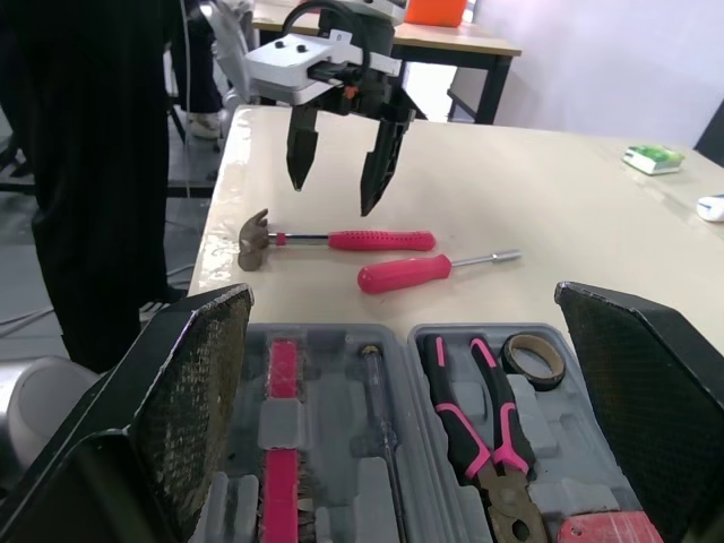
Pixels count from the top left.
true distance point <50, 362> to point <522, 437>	34.2 centimetres
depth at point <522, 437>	25.3 centimetres
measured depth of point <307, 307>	34.0 centimetres
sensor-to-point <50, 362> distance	33.4 centimetres
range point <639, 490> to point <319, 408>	20.8 centimetres
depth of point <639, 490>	7.1 centimetres
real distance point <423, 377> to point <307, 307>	10.9 centimetres
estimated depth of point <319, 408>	26.1 centimetres
